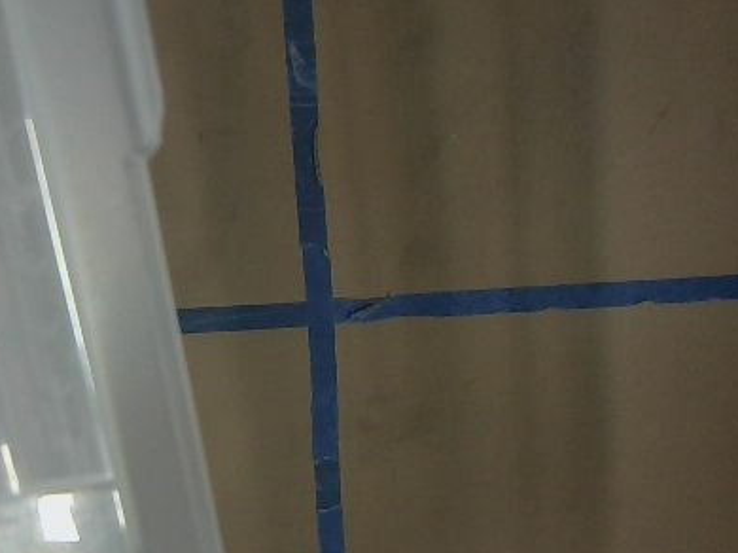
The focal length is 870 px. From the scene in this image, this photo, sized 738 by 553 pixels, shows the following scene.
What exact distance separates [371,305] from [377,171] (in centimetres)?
5.1

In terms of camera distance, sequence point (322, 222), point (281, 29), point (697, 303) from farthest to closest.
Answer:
point (697, 303)
point (322, 222)
point (281, 29)

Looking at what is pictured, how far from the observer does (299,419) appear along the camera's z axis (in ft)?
1.109

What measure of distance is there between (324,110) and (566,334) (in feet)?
0.408

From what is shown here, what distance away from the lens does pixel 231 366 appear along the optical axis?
329mm

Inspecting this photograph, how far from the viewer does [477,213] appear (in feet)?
1.039

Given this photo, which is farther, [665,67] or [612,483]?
[612,483]

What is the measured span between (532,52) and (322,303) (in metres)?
0.116

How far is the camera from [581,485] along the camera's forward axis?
356 mm

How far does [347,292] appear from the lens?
323mm

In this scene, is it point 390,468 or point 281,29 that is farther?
point 390,468

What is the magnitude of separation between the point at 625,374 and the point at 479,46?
0.138 metres

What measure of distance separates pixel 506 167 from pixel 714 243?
0.084 metres

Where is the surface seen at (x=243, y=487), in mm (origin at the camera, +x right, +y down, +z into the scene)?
(-50, 84, 346)

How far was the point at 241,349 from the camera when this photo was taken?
0.327m

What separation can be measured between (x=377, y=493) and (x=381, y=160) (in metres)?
0.135

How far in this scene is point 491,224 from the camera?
0.318 metres

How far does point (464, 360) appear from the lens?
335 mm

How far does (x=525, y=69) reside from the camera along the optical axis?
30.2cm

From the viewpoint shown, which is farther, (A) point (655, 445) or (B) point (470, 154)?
(A) point (655, 445)

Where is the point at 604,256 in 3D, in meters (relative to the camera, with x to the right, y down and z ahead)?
(0.087, -0.007, 0.326)

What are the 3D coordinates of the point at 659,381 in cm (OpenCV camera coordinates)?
(11.2, 4.1, 34.3)

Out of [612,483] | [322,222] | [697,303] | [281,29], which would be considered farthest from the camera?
[612,483]
